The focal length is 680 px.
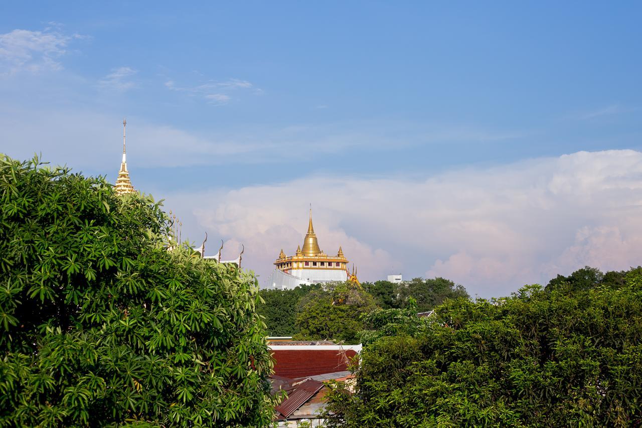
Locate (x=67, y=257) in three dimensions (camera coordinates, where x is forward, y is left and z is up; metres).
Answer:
(10.57, 3.91, -0.67)

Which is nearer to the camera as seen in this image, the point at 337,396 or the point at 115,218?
the point at 115,218

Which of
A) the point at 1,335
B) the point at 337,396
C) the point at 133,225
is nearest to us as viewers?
the point at 1,335

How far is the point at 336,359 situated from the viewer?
34.6 metres

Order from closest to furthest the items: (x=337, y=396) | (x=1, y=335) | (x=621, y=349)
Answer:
1. (x=1, y=335)
2. (x=621, y=349)
3. (x=337, y=396)

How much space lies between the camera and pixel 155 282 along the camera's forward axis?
11641 mm

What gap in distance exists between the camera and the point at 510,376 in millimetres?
14969

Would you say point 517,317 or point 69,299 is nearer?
point 69,299

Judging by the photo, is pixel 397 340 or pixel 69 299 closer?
pixel 69 299

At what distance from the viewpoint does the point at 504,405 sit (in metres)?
15.0

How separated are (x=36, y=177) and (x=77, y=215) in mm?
943

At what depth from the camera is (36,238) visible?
34.7 feet

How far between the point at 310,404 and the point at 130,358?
42.6ft

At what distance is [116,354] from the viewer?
1055 centimetres

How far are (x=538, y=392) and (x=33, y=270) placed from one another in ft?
34.7

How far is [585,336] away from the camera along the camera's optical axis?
1516 centimetres

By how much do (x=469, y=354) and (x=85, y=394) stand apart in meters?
9.18

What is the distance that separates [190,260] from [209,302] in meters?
1.10

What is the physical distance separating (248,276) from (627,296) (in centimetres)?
914

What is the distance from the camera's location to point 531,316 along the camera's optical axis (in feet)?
52.0

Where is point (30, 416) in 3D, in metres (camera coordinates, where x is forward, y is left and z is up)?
(10.04, 4.26, -2.98)

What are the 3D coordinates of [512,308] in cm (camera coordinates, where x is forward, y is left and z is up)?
(1633, -458, -226)

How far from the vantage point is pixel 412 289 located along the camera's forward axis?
3002 inches
